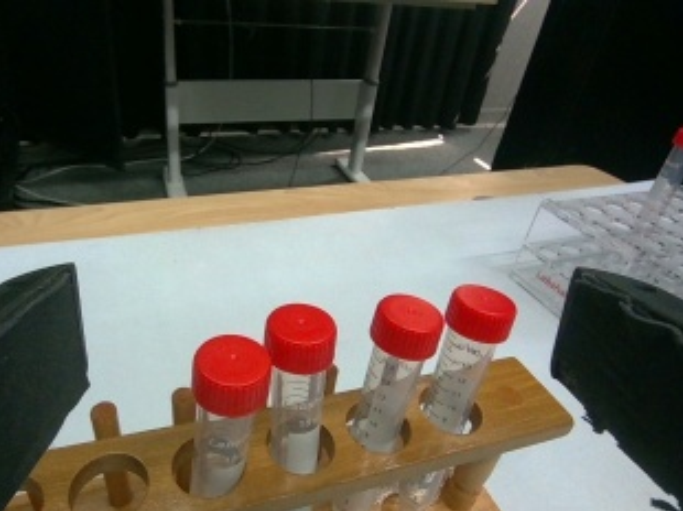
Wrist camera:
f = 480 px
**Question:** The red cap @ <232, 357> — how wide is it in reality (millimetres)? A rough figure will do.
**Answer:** 20 millimeters

